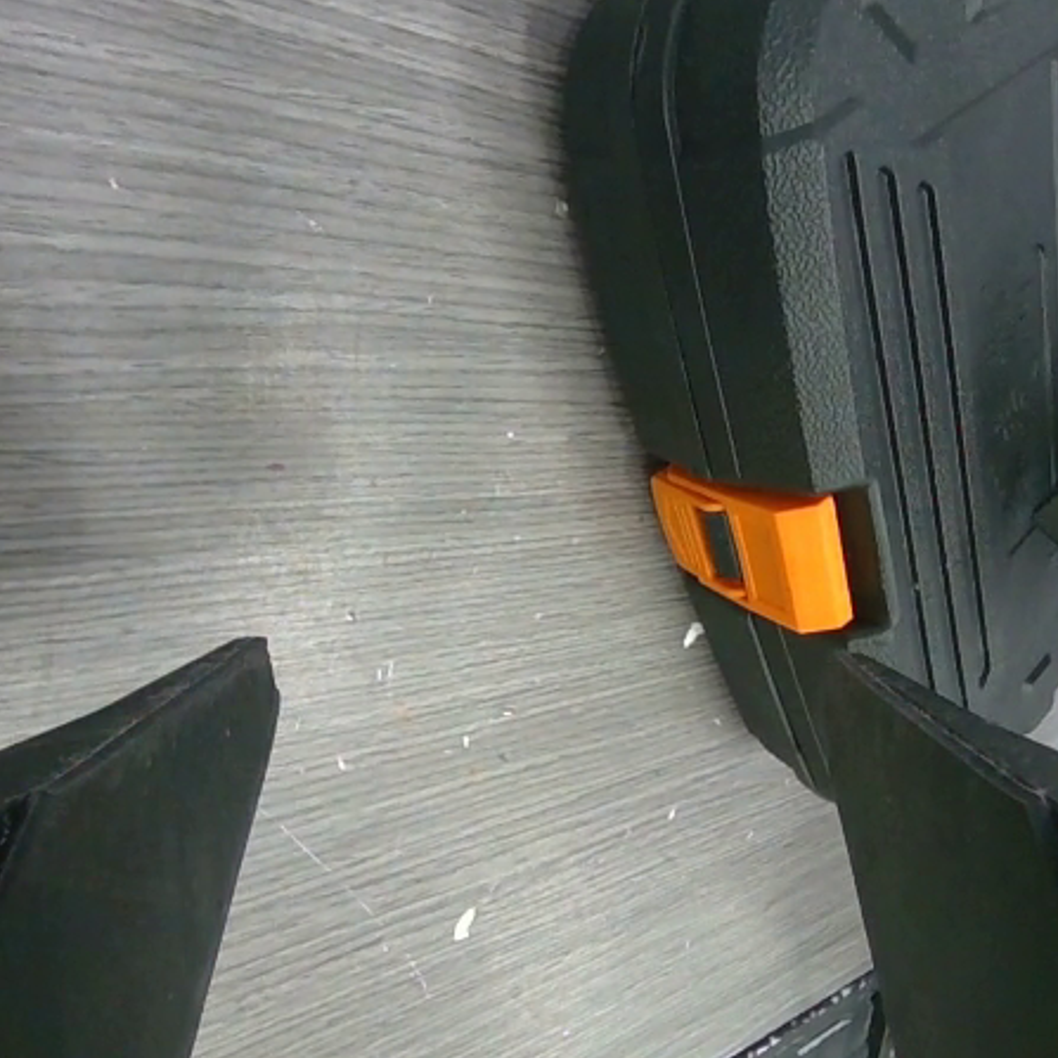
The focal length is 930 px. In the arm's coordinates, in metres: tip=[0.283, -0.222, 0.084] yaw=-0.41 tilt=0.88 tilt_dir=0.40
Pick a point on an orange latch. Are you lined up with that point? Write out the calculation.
Orange latch: at (765, 547)
Spot straight below the gripper: (342, 564)
Gap right in the image ≈ 0.080 m
Gap up in the image ≈ 0.001 m
Image right, in the arm's axes = (cos(yaw), sin(yaw)) = (cos(-0.41), sin(-0.41)) = (0.917, -0.399)
Image up, in the arm's axes = (-sin(yaw), cos(yaw)) = (0.399, 0.917)
Move = gap right · image right + gap up · image up = 0.080 · (0.917, -0.399) + 0.001 · (0.399, 0.917) = (0.074, -0.031) m
Target = tip + move = (0.283, -0.222) + (0.074, -0.031) = (0.357, -0.253) m
Length of the move = √(0.074² + (-0.031)²) = 0.080 m
Lined up (within 0.02 m)? 0.080 ≥ 0.02, so no
